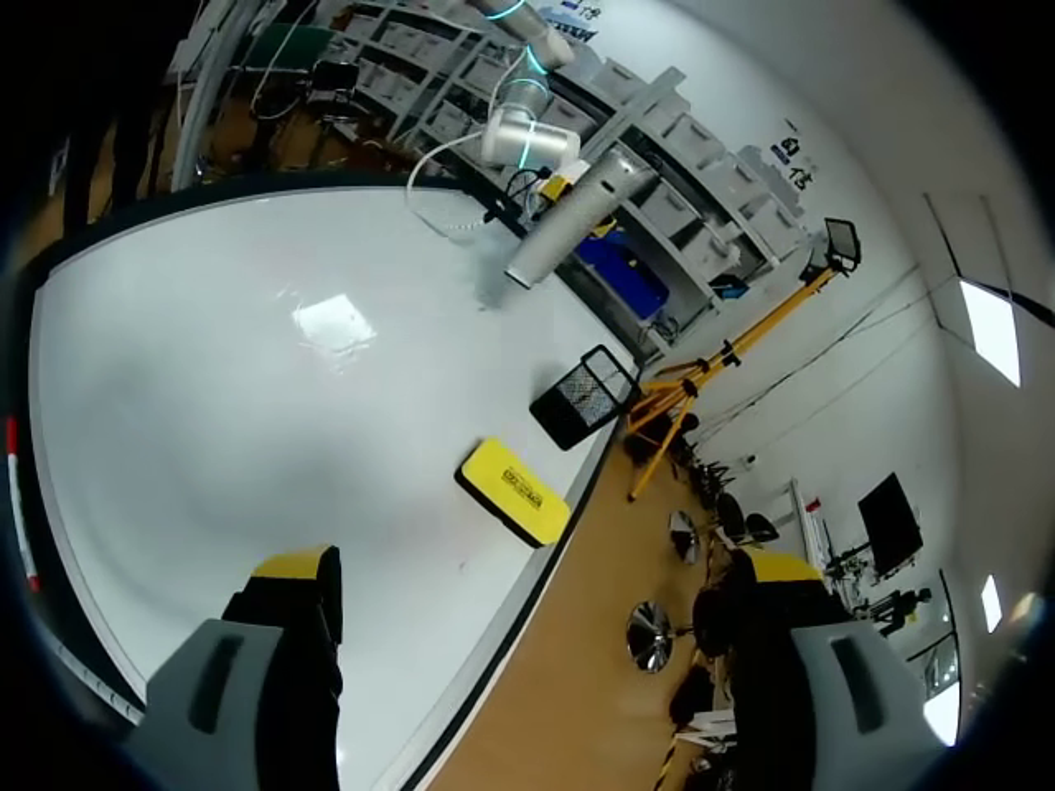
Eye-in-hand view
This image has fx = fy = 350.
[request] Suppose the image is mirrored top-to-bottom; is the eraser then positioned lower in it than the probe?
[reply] no
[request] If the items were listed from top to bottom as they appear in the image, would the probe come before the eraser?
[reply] yes
